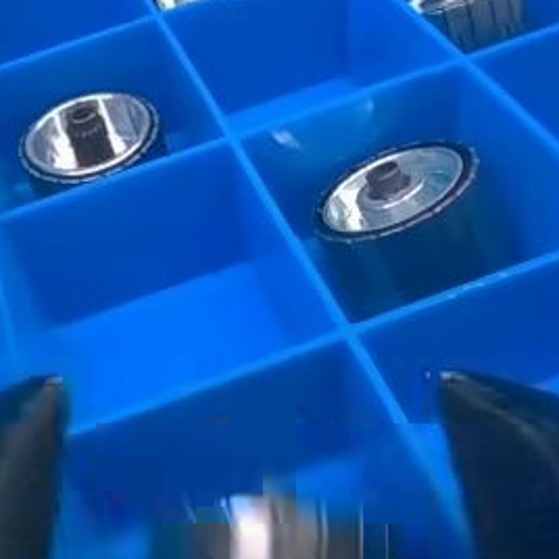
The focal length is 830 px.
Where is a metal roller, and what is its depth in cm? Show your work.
Location: (90, 136)
Edge pixels: (21, 160), (158, 114)
Apparent size = √((158 - 21)² + (160 - 114)²) = 145 px
Physical size ≈ 3.5 cm
Depth = focal length × physical size / apparent size = 830 × 3.5 / 145 = 20.0 cm
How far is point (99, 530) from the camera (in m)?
0.143
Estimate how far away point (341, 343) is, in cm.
13.3
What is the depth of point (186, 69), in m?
0.193
